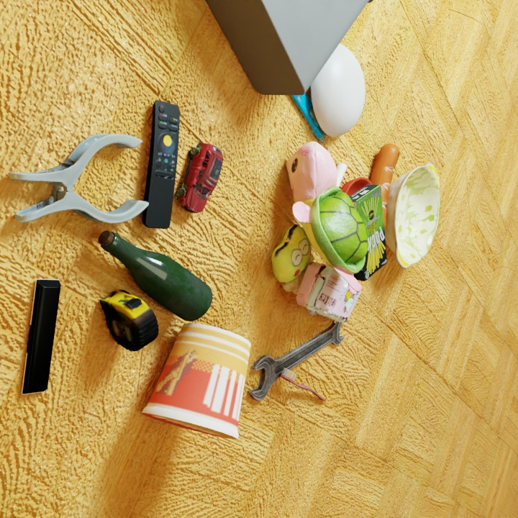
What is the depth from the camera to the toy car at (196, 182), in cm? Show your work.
Edge pixels: (211, 144), (189, 211)
Actual size across the view ≈ 9.1 cm
Size in pixels = √((211 - 189)² + (211 - 144)²) = 71 px
Focal length ≈ 660 px
Distance from the camera = focal length × actual size / size in pixels = 660 × 9.1 / 71 = 84.6 cm
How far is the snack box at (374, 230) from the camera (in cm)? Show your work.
Edge pixels: (366, 185), (371, 276)
Actual size across the view ≈ 15.7 cm
Size in pixels = √((371 - 366)² + (276 - 185)²) = 91 px
Distance from the camera = focal length × actual size / size in pixels = 660 × 15.7 / 91 = 113.9 cm
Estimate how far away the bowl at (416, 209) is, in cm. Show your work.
Edge pixels: (414, 169), (411, 265)
Actual size across the view ≈ 18.9 cm
Size in pixels = √((414 - 411)² + (265 - 169)²) = 96 px
Distance from the camera = focal length × actual size / size in pixels = 660 × 18.9 / 96 = 129.9 cm
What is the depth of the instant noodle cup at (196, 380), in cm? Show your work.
Edge pixels: (215, 327), (189, 428)
Actual size across the view ≈ 13.5 cm
Size in pixels = √((215 - 189)² + (428 - 327)²) = 104 px
Distance from the camera = focal length × actual size / size in pixels = 660 × 13.5 / 104 = 85.7 cm
